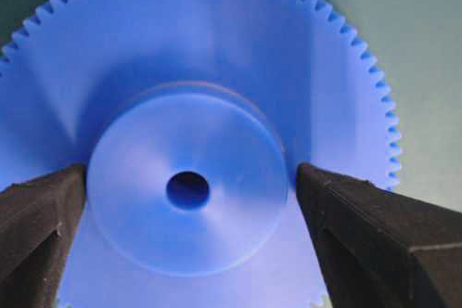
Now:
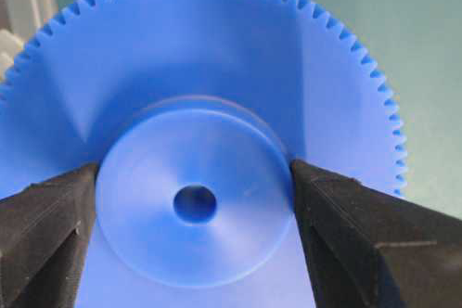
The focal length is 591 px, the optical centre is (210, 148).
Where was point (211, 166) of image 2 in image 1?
moved
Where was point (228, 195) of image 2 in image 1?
moved
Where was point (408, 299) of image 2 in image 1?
on the gripper
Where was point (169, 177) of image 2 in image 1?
moved
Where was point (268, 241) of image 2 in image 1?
moved
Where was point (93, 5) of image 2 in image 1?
moved
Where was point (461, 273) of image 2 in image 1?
on the gripper
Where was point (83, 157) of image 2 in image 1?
moved
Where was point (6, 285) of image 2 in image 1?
on the gripper
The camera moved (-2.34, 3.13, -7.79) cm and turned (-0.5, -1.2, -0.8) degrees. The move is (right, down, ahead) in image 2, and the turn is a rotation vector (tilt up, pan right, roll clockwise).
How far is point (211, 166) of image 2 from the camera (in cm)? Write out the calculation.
In image 1: it moved, so can't triangulate
Depth ~ 14.9 cm
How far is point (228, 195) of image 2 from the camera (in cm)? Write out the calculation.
In image 1: it moved, so can't triangulate
Depth ~ 15.2 cm
